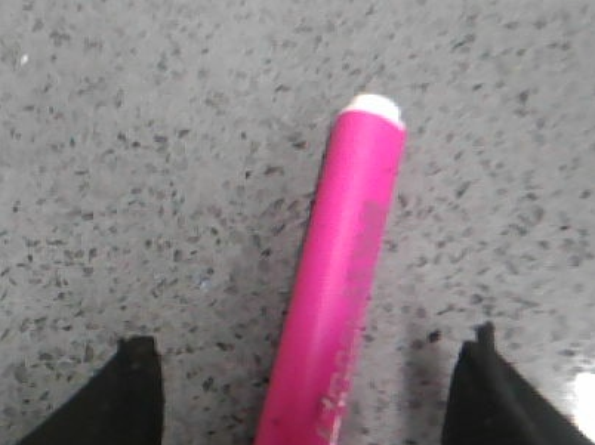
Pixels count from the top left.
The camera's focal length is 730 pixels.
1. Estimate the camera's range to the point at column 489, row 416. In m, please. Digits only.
0.095
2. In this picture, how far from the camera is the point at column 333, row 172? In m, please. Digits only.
0.150
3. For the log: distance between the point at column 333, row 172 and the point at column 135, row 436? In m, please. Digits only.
0.071
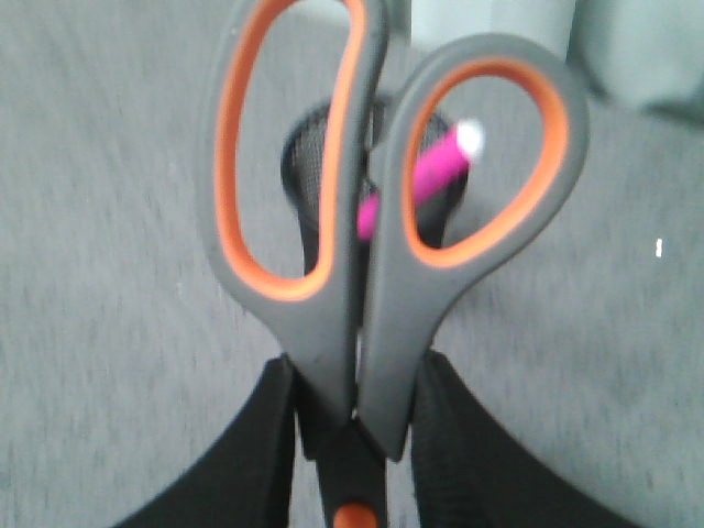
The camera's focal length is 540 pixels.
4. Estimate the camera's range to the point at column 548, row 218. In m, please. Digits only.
0.109
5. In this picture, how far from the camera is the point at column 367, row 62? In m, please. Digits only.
0.104
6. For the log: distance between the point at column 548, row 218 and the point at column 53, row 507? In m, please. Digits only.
0.276
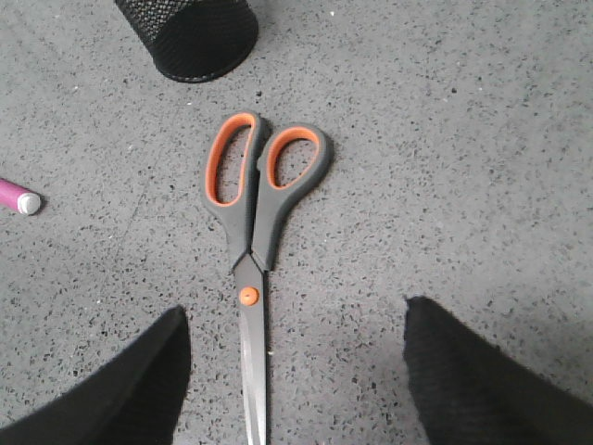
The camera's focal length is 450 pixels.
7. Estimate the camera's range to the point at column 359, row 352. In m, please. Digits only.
0.222
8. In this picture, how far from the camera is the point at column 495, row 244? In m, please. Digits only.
0.231
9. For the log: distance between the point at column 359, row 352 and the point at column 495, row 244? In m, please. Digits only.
0.087
